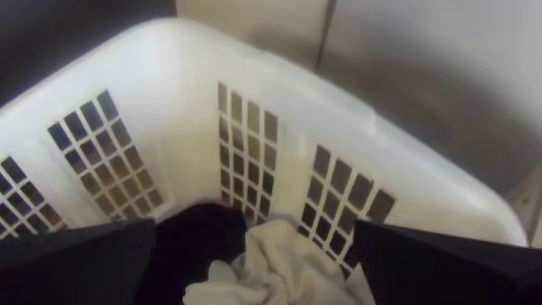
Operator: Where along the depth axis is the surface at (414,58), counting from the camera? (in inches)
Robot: 18 inches from the camera.
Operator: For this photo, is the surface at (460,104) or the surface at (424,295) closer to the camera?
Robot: The surface at (424,295) is nearer the lens.
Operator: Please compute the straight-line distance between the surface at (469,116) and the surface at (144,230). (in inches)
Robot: Approximately 19 inches.
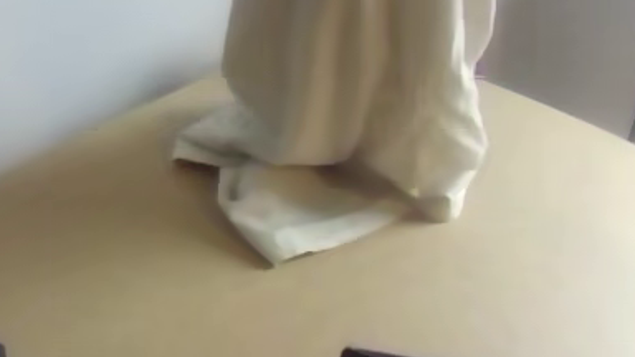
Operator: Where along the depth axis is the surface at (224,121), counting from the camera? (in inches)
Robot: 21 inches from the camera.
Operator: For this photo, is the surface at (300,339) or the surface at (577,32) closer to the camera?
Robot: The surface at (300,339) is nearer the lens.
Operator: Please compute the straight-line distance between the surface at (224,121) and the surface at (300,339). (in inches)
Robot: Approximately 10 inches.
